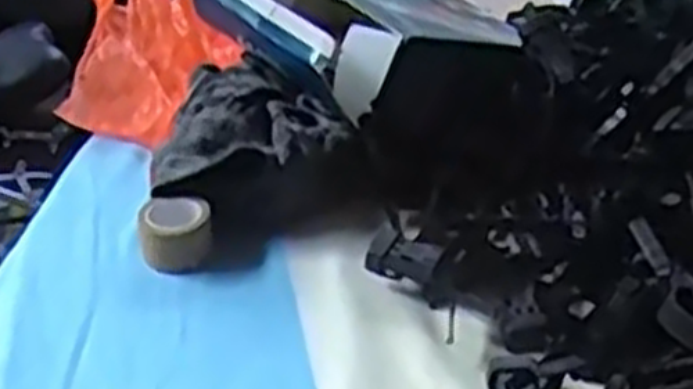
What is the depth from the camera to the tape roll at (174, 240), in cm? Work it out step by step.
Edges: (174, 197), (174, 274)
Actual size across the view: about 4.0 cm
Size in pixels = 274 - 197 = 77 px
Focal length: about 1090 px
Depth = focal length * actual size / size in pixels = 1090 * 4.0 / 77 = 56.6 cm
